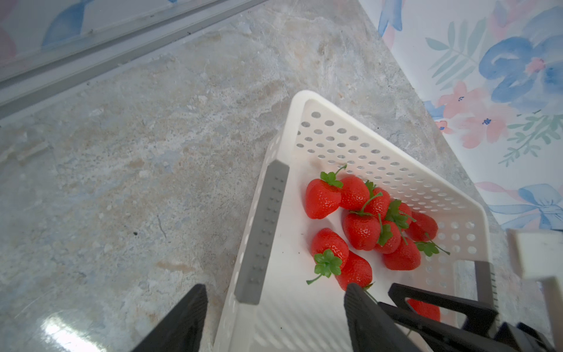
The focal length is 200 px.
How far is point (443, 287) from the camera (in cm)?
25.5
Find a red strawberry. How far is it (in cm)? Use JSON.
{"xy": [403, 259], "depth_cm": 24.0}
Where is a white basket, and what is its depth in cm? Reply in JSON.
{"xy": [298, 318], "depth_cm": 19.8}
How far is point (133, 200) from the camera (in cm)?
16.0
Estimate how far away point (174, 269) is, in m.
0.16
